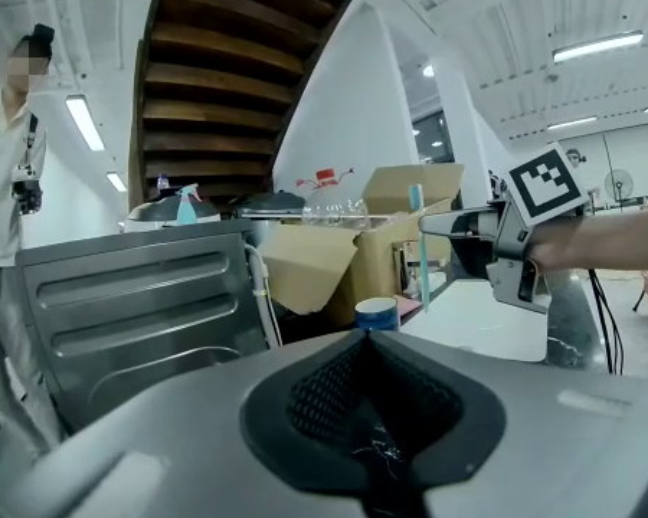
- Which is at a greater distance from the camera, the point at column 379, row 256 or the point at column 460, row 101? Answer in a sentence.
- The point at column 460, row 101 sits farther back.
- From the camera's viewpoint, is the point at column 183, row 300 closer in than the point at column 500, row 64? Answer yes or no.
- yes
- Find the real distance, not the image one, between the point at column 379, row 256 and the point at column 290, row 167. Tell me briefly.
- Close to 176 centimetres.
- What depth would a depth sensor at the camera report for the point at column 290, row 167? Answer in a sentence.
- It's roughly 202 centimetres from the lens.
